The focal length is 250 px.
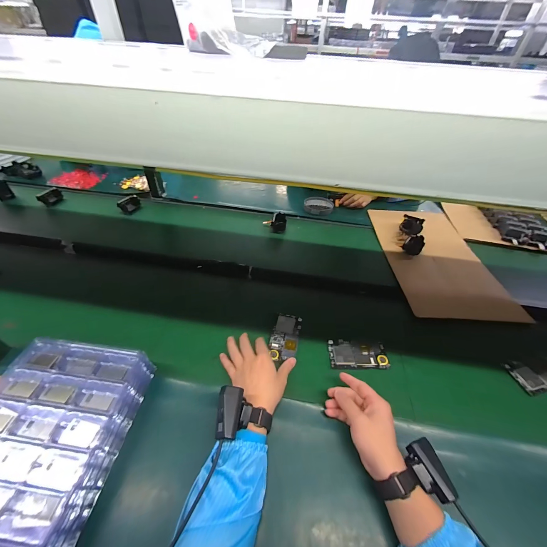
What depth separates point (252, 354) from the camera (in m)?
0.490

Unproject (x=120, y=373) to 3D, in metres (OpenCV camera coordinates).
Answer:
(-0.260, 0.169, 0.423)

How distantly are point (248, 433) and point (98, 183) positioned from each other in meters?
1.153

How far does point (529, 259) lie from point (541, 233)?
0.091 meters

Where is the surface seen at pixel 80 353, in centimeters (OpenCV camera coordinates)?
(-34.4, 14.2, 44.4)

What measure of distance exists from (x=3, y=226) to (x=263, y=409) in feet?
3.777

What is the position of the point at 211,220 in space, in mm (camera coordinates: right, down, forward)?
(-233, -198, 930)

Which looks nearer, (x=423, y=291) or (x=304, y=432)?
(x=304, y=432)

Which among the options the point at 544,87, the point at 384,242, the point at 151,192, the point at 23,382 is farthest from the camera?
the point at 151,192

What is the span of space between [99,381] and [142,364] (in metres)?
0.064

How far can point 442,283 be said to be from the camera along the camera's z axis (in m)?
0.686

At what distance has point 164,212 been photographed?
946 millimetres

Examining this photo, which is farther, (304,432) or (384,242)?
(384,242)

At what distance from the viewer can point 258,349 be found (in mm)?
501

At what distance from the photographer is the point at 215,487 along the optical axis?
1.062 feet

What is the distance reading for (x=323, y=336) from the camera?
2.189 ft

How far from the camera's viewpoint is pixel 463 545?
0.962ft

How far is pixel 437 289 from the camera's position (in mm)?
697

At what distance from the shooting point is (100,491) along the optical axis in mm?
366

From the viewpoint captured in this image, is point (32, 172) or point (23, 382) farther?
point (32, 172)

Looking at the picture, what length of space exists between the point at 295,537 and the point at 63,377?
43.4 centimetres

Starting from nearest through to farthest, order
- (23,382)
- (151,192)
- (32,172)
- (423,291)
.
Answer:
(23,382)
(423,291)
(151,192)
(32,172)

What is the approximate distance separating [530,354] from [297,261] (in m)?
0.612
